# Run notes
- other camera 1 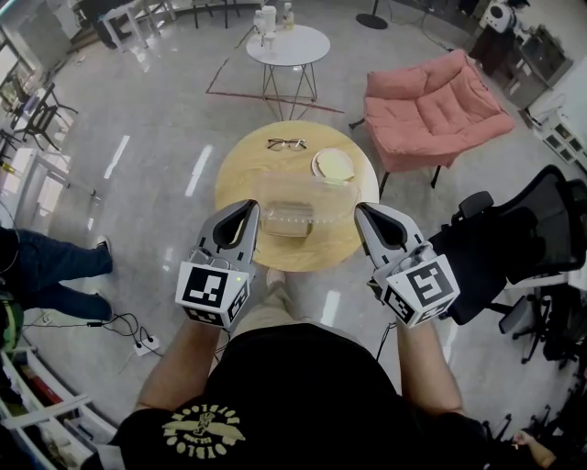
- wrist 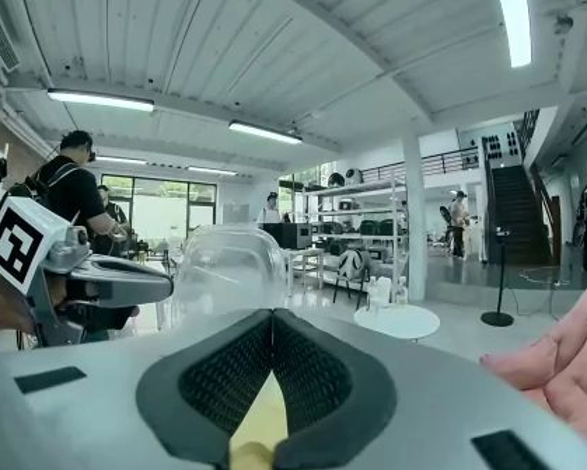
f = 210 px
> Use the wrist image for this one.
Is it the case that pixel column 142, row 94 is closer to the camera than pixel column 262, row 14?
nope
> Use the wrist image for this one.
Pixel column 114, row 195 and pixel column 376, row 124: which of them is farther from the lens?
pixel column 114, row 195
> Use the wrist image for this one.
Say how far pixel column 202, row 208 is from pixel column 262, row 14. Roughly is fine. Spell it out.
four hundred seventy-eight centimetres
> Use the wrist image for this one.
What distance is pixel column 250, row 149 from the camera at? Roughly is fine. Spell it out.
four hundred fifty-four centimetres
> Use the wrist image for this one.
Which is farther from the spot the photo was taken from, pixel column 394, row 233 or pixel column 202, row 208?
pixel column 202, row 208
